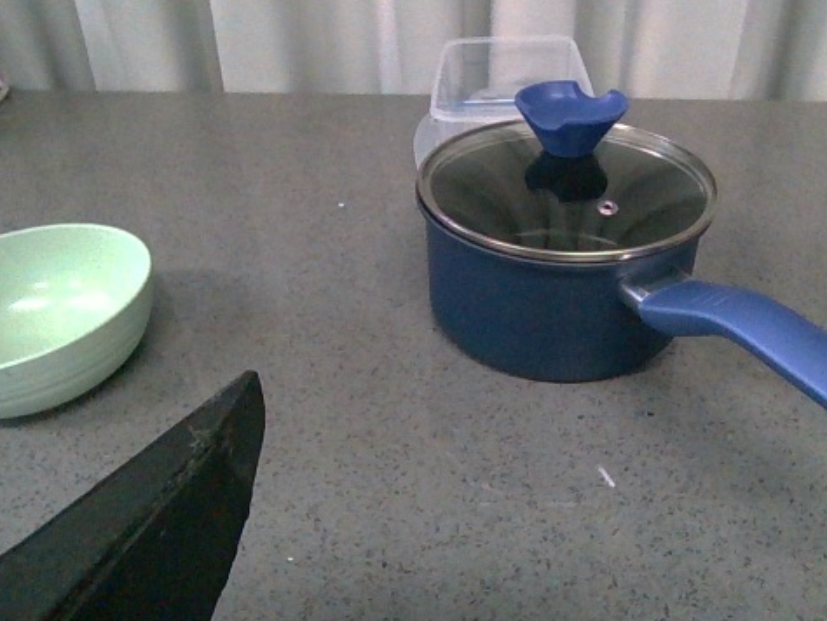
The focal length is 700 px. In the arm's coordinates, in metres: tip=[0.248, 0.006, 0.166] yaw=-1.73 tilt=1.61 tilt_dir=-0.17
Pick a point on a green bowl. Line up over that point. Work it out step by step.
Green bowl: at (30, 314)
Spot straight below the gripper: below the picture
Gap right in the picture ≈ -0.278 m
Gap up in the picture ≈ 0.259 m
Picture right, in the arm's axes = (cos(yaw), sin(yaw)) = (cos(-1.73), sin(-1.73)) = (-0.159, -0.987)
Picture up, in the arm's axes = (-sin(yaw), cos(yaw)) = (0.987, -0.159)
Move = gap right × picture right + gap up × picture up = -0.278 × (-0.159, -0.987) + 0.259 × (0.987, -0.159) = (0.300, 0.233) m
Goal = tip + move = (0.248, 0.006) + (0.300, 0.233) = (0.548, 0.239) m
Length of the move = √(0.300² + 0.233²) = 0.380 m
Lined up before moving (within 0.02 m)? 0.380 ≥ 0.02, so no
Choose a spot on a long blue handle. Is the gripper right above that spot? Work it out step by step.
Long blue handle: at (796, 351)
Spot straight below the gripper: below the picture
Gap right in the picture ≈ 0.105 m
Gap up in the picture ≈ 0.125 m
Picture right, in the arm's axes = (cos(yaw), sin(yaw)) = (cos(-1.73), sin(-1.73)) = (-0.159, -0.987)
Picture up, in the arm's axes = (-sin(yaw), cos(yaw)) = (0.987, -0.159)
Move = gap right × picture right + gap up × picture up = 0.105 × (-0.159, -0.987) + 0.125 × (0.987, -0.159) = (0.107, -0.124) m
Goal = tip + move = (0.248, 0.006) + (0.107, -0.124) = (0.355, -0.118) m
Length of the move = √(0.107² + (-0.124)²) = 0.164 m
Lined up (within 0.02 m)? 0.164 ≥ 0.02, so no
